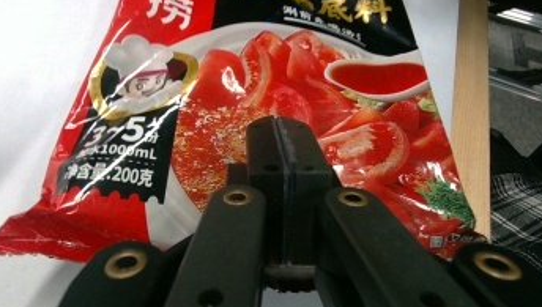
What's the range from the camera to pixel x=426, y=175 in cm? 12cm.
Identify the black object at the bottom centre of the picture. It is a black gripper with its jaws closed together.
What's the as-the-crow-flies distance from the pouch at pixel x=289, y=84 to pixel x=443, y=5 in cm? It comes to 18cm.
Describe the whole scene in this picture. A shiny red and black food packet with Chinese writing and pictures of cut tomatoes lies on a white surface. A black gripper with brass-coloured fittings reaches in from the bottom and covers part of the packet. To the right are a light wooden strip and some dark items, including checked fabric.
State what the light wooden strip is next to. It is next to the right side of the red food packet.
i need the depth for pixel x=427, y=14
I need it in cm. Around 23cm.
